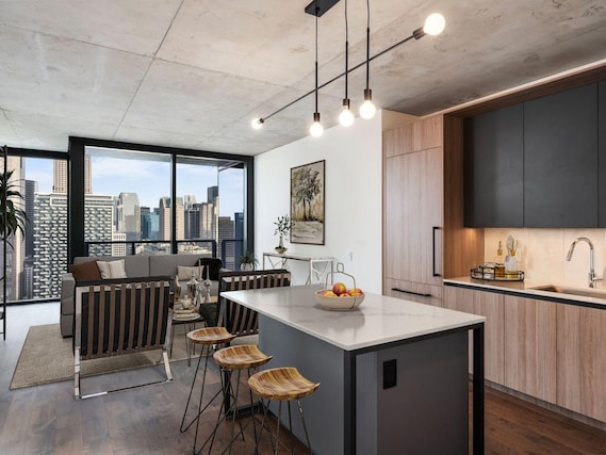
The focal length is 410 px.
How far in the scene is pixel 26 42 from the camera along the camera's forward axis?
2.98 m

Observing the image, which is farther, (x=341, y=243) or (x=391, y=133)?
(x=341, y=243)

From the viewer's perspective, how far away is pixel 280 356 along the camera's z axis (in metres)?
2.69

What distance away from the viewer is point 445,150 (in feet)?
12.1

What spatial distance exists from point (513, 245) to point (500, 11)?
2032 mm

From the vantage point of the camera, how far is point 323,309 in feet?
7.64

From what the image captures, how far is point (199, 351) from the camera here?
429 centimetres

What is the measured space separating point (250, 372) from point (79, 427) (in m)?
1.30

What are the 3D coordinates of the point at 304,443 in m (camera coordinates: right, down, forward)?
(0.01, 1.29, 2.44)

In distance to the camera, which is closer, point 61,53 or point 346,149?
point 61,53

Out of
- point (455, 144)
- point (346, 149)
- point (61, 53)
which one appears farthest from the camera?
point (346, 149)

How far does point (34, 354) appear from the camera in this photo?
416cm

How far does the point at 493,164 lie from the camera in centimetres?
359

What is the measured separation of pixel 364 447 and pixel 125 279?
2231 mm

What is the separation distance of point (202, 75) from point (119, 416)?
276 centimetres

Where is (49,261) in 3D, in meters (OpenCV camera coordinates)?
(-4.27, 0.57, 7.02)

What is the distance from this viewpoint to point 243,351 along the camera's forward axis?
2312 millimetres

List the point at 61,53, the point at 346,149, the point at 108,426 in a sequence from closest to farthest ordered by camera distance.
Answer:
the point at 108,426 < the point at 61,53 < the point at 346,149

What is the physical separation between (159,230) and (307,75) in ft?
14.6

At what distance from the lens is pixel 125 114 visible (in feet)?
15.9

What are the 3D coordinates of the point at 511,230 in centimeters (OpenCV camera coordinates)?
(194, 3, 376)

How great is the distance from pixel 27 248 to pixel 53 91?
3918 millimetres
